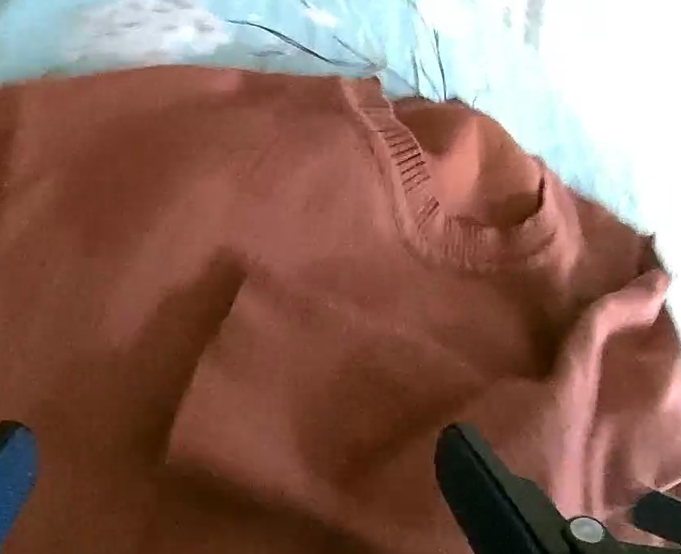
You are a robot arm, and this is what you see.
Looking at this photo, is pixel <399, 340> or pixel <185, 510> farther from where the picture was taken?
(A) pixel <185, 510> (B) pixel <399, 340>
(B) pixel <399, 340>

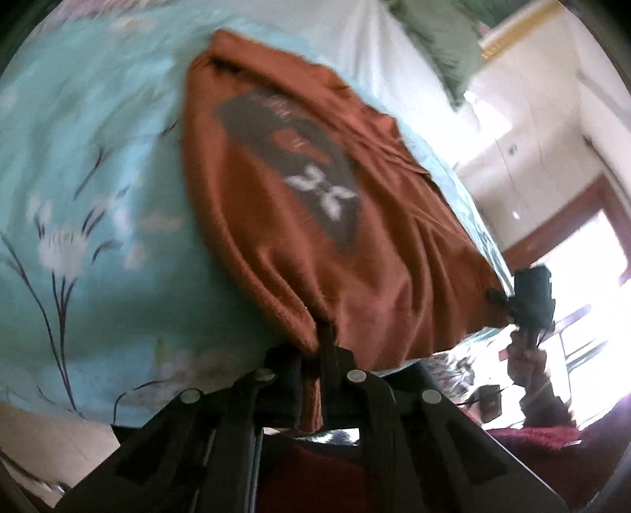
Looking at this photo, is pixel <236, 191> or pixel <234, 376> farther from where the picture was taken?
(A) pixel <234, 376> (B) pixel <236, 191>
(B) pixel <236, 191>

